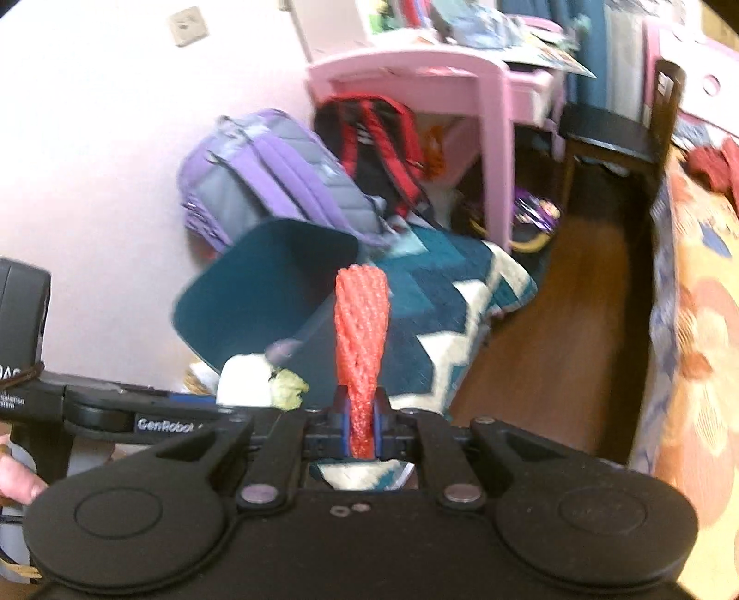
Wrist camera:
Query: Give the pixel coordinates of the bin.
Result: (x=259, y=300)
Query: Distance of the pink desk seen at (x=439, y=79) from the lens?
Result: Around 57.5 cm.
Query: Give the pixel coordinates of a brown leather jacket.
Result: This photo doesn't show any brown leather jacket.
